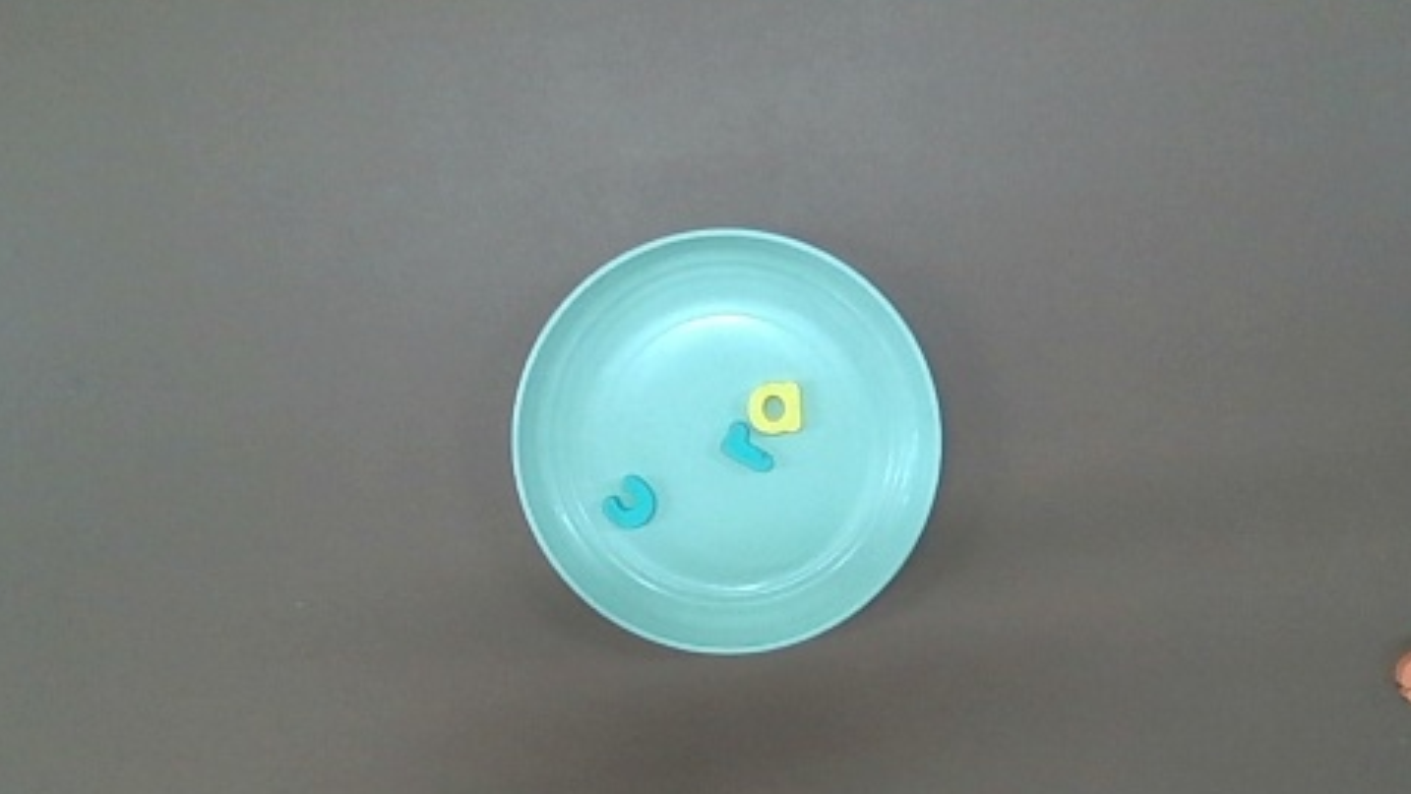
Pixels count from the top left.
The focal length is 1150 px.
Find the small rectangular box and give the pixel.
not in view
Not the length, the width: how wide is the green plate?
approximately 19.8 centimeters
